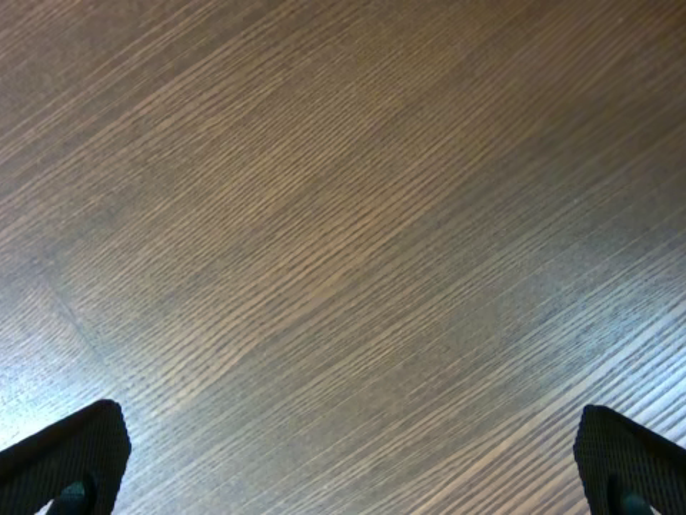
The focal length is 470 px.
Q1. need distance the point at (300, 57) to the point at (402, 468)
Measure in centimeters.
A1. They're about 22.6 centimeters apart.

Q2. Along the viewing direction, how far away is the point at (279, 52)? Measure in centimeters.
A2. About 24.8 centimeters from the camera.

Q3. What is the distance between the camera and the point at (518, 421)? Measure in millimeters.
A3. 247 millimeters, roughly.

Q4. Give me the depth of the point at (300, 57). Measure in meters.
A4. Roughly 0.248 meters.

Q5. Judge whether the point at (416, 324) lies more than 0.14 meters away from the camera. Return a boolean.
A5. True

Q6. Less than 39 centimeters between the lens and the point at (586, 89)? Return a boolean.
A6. True

